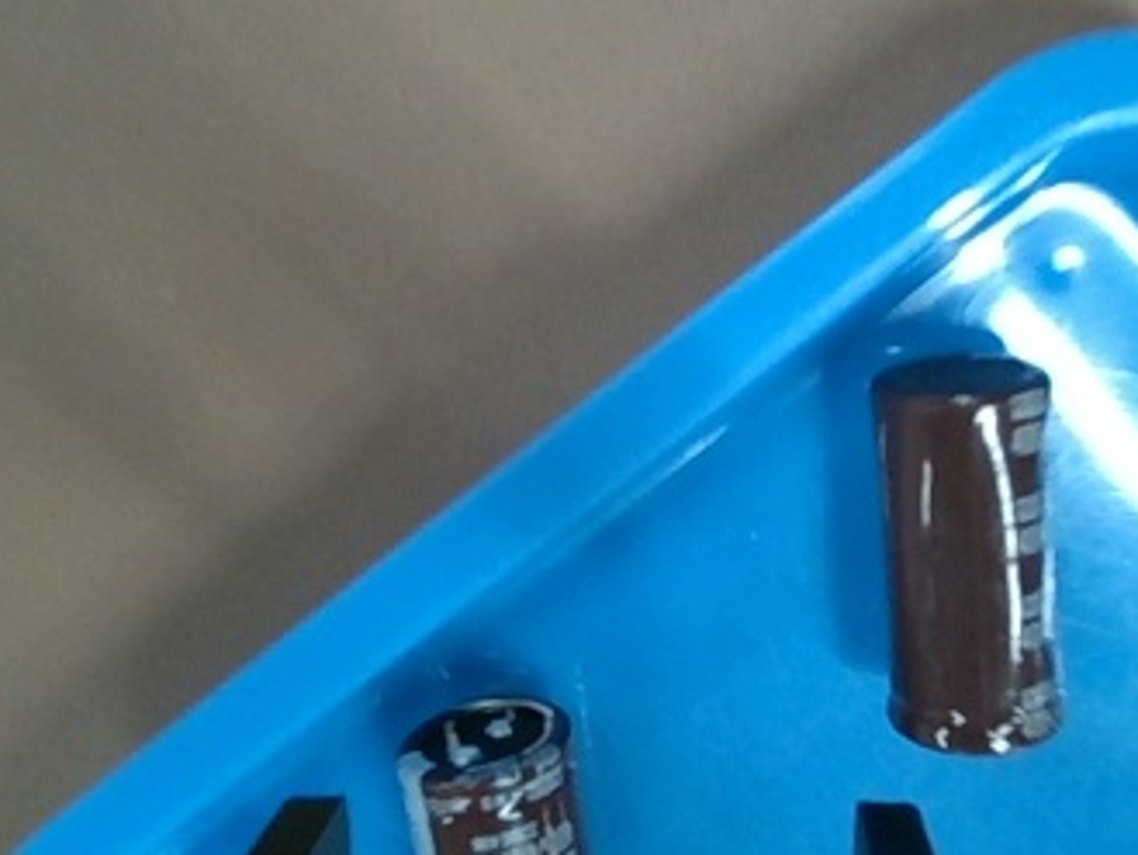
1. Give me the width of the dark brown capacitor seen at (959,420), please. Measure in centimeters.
2.4 cm.
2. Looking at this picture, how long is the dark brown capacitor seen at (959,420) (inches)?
2.5 in.
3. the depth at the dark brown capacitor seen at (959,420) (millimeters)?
202 mm.
